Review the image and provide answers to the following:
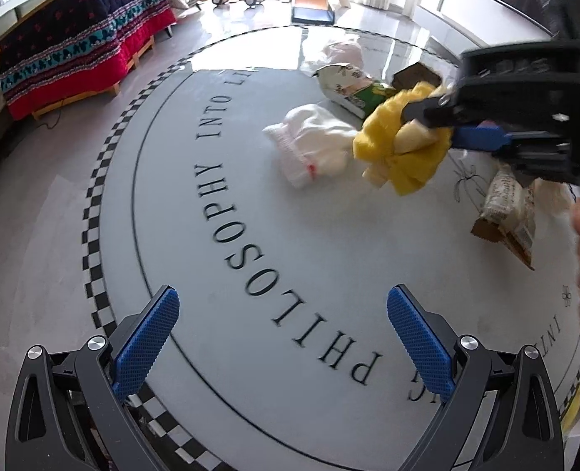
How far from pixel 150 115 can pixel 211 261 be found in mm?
200

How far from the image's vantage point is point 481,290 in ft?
0.57

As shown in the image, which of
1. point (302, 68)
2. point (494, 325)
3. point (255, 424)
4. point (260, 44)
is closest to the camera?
point (255, 424)

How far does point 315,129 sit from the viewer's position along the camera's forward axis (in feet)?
0.68

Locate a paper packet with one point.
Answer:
(508, 215)

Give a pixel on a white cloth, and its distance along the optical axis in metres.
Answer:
(312, 145), 0.204 metres

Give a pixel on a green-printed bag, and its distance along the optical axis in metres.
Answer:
(350, 86), 0.229 metres

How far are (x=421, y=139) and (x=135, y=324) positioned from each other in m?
0.16

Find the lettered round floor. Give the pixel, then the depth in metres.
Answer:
[208, 215], 0.186 metres

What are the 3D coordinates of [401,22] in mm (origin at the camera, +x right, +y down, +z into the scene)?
(1387, -2568, 2104)

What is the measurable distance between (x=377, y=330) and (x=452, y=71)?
577 millimetres

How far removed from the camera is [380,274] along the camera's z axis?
17.6 centimetres

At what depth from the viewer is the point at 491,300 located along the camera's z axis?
170 mm

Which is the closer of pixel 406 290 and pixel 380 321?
pixel 406 290

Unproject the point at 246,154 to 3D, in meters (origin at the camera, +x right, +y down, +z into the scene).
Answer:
(-0.039, -0.072, 0.218)

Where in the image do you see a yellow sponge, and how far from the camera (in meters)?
[404, 153], 0.135 meters

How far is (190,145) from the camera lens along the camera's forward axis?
22.0 cm

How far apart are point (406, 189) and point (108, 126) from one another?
3.864 ft

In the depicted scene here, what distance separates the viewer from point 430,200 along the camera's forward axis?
0.21 m

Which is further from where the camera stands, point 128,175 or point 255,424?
point 128,175

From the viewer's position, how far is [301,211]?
195 mm

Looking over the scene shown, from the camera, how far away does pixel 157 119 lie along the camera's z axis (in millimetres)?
237
